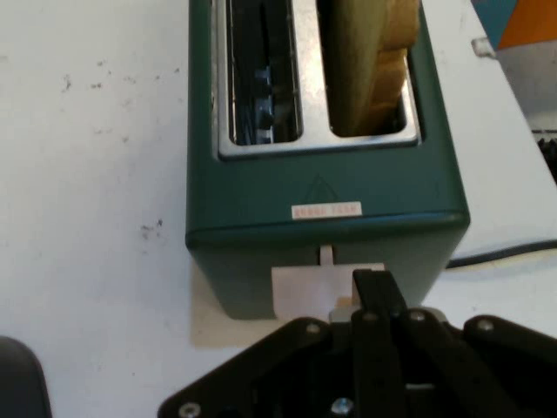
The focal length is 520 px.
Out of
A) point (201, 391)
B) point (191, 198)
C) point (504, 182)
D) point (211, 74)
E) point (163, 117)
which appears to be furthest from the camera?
point (163, 117)

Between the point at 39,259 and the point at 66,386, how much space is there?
0.10 metres

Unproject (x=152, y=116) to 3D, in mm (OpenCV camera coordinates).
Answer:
(-107, -78, 447)

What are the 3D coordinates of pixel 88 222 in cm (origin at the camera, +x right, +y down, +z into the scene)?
(-14.7, 1.1, 40.9)

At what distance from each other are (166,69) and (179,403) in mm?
403

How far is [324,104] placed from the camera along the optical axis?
0.25 meters

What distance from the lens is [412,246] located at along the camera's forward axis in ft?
0.79

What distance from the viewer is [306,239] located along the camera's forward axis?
22.8 centimetres

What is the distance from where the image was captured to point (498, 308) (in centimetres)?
36.0

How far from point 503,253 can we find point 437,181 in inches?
6.93

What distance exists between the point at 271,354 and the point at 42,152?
14.91 inches

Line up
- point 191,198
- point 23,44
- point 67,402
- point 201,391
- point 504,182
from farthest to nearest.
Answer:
point 23,44
point 504,182
point 67,402
point 191,198
point 201,391

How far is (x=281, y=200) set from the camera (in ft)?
0.76

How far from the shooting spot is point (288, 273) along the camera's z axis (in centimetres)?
25.3

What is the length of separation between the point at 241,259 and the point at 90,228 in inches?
8.12

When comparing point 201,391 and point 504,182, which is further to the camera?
point 504,182

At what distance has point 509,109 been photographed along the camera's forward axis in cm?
42.3

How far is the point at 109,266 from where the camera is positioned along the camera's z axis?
1.287 feet

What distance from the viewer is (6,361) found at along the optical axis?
0.34 metres

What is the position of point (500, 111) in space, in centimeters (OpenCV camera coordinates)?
(17.7, -7.7, 42.3)

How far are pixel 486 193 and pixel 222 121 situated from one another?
23.4cm

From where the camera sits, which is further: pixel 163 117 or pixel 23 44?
pixel 23 44
